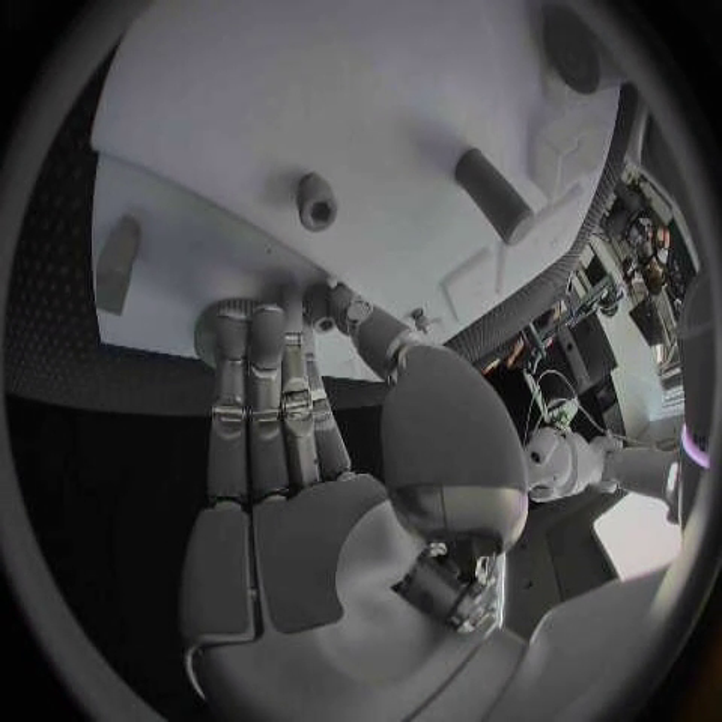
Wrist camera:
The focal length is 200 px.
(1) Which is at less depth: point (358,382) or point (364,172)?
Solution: point (364,172)
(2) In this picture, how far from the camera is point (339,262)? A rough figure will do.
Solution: about 10 cm
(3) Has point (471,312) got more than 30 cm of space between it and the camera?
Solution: no
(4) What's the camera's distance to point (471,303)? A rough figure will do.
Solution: about 21 cm
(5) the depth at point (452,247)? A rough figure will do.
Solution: about 12 cm
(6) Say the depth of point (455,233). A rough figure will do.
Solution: about 11 cm
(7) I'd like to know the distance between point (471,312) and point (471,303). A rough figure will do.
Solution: about 3 cm
